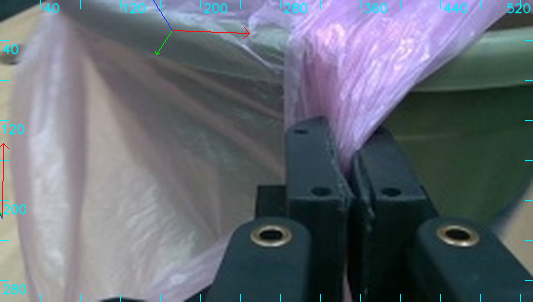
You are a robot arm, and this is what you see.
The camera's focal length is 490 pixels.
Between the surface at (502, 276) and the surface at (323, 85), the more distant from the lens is the surface at (323, 85).
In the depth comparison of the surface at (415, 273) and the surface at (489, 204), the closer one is the surface at (415, 273).
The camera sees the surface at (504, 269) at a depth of 63 mm.
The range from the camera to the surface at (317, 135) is 100 mm.
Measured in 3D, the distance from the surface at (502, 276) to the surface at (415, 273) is 13 mm.
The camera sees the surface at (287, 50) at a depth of 107 mm.
